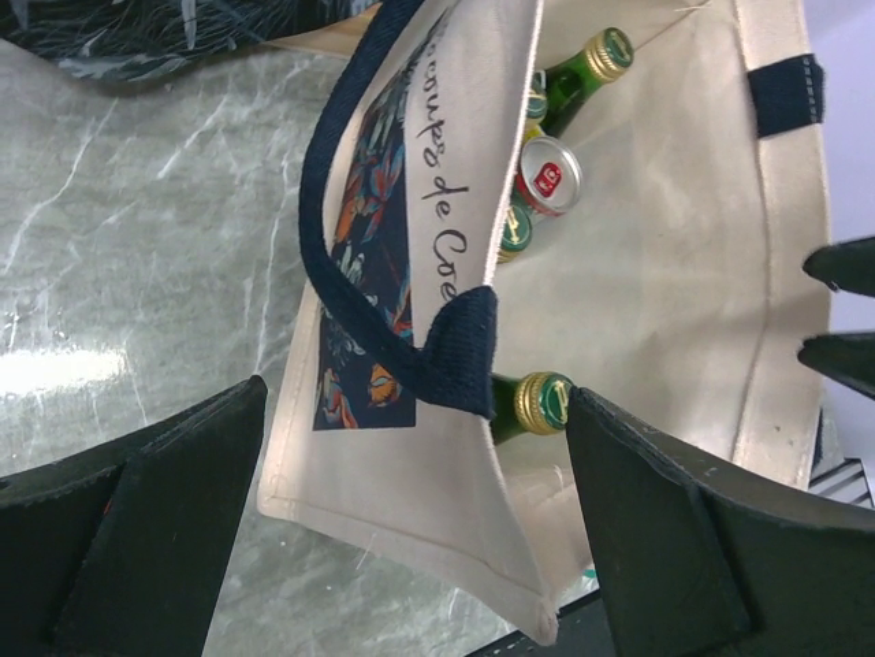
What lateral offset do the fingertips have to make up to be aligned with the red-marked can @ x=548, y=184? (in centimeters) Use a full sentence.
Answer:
The lateral move that lines the hand up with the red-marked can @ x=548, y=184 is 7.4 centimeters to the right.
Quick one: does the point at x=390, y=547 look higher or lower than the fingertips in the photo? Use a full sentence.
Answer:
In the photo, the point at x=390, y=547 appears lower than the fingertips.
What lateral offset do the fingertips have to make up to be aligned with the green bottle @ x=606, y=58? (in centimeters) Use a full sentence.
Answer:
The lateral move that lines the hand up with the green bottle @ x=606, y=58 is 10.1 centimeters to the right.
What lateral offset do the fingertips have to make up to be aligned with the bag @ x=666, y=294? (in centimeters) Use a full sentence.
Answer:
The lateral move that lines the hand up with the bag @ x=666, y=294 is 13.8 centimeters to the right.
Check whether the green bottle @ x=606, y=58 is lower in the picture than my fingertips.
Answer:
Nope.
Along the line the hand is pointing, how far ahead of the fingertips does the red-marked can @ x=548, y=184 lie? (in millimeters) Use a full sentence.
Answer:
Looking down the gripper's axis, the fingertips are behind the red-marked can @ x=548, y=184 by 204 millimeters.
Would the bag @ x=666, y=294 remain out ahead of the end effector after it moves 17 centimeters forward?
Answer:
nope
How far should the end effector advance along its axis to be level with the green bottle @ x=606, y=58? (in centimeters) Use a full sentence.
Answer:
The remaining forward travel before the fingers are even with the green bottle @ x=606, y=58 is 23.7 centimeters.
